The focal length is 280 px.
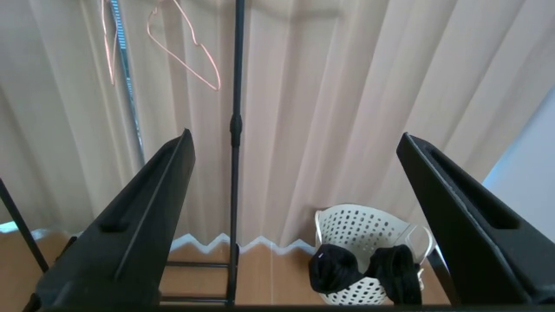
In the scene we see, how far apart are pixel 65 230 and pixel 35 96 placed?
69.7 centimetres

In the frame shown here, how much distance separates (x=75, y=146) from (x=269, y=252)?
3.175ft

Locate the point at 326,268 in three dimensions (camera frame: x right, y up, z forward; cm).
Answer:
(18.8, -41.3, 103.4)

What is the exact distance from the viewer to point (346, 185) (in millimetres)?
1205

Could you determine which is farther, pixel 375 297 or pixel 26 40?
pixel 375 297

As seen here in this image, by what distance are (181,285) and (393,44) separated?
1.248m

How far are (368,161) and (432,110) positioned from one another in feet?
0.958

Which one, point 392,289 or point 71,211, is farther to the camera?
point 71,211

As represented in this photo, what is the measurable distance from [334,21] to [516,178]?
905 mm

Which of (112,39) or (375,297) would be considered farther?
(375,297)

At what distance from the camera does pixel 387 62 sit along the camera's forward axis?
0.871 metres

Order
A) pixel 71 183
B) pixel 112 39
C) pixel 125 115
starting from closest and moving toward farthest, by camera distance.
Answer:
pixel 112 39 < pixel 125 115 < pixel 71 183

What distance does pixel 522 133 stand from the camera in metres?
1.036

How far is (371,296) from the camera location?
1082mm

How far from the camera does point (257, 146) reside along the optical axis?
107.5 centimetres

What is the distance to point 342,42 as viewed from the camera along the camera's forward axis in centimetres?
84.2

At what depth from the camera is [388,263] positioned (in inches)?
39.58

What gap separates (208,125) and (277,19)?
436mm

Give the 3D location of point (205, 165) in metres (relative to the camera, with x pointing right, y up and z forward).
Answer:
(-0.275, -0.037, 1.128)

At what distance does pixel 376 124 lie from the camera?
40.06 inches

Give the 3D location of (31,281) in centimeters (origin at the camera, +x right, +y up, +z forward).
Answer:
(-103.5, -53.5, 119.1)

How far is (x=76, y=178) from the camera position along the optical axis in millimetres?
1178

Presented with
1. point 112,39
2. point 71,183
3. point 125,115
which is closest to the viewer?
point 112,39
